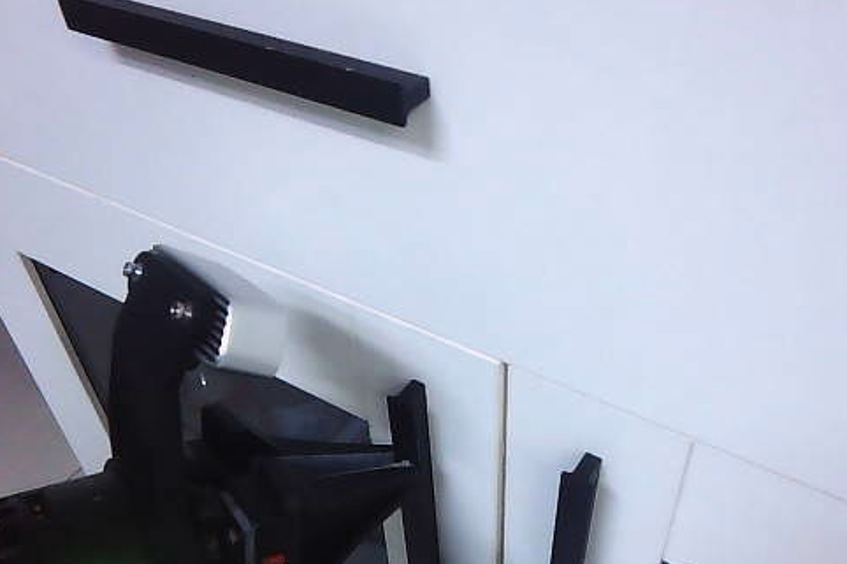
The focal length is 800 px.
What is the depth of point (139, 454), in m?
0.26
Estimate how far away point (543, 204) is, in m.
0.23
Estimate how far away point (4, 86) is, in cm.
36.1
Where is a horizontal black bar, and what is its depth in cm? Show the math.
Pixel: (248, 60)
Edge pixels: (234, 77), (247, 30)
Span in pixels = sqrt((247 - 234)**2 + (77 - 30)**2) = 49 px
Real span ~ 1.5 cm
Distance from the camera = focal length * real span / span in pixels = 800 * 1.5 / 49 = 24.5 cm
